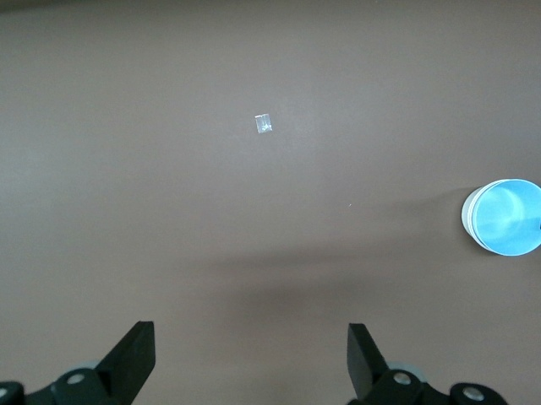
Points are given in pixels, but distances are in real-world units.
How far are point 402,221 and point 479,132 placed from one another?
19.6 centimetres

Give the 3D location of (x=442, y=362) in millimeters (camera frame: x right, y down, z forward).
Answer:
(305, 282, 585)

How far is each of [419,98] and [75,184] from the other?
62.5 centimetres

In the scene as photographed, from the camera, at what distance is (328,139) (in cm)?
56.1

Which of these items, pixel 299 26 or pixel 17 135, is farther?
pixel 17 135

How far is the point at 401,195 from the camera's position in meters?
0.563

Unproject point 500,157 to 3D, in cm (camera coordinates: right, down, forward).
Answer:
(38.4, -8.2, 54.7)

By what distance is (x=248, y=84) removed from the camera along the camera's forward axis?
22.05 inches

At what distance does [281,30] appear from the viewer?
21.60 inches

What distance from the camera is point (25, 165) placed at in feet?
1.959

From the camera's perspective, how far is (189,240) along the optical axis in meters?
0.592

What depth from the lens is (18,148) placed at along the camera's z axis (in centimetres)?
59.5

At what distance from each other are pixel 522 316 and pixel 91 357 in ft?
2.611

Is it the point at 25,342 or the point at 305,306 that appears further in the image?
the point at 25,342

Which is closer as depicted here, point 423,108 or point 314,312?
point 423,108

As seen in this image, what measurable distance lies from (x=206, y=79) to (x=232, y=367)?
20.65 inches

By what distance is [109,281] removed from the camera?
609 mm

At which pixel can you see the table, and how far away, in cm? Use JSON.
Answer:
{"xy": [252, 363], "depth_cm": 60.7}
